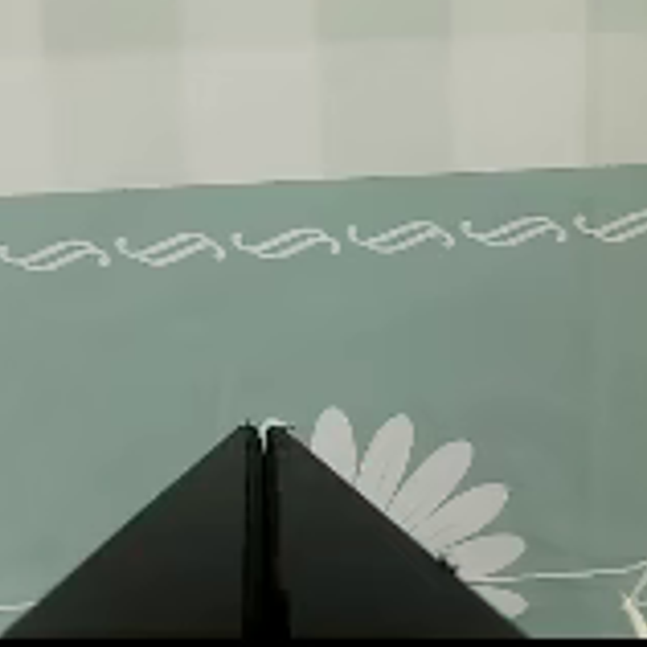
How far away from the viewer does pixel (14, 505) sit?
A: 31.0 cm
B: 60.6 cm
A
Give me the depth of pixel (174, 284).
A: 50.5 cm
B: 30.0 cm
C: 142.9 cm
D: 84.9 cm
B
What depth does the camera see pixel (452, 317) at?
A: 45.6 cm
B: 31.0 cm
B
What's the camera's distance to pixel (411, 386)?
A: 15.8 cm
B: 22.3 cm
C: 31.4 cm
D: 11.2 cm
C
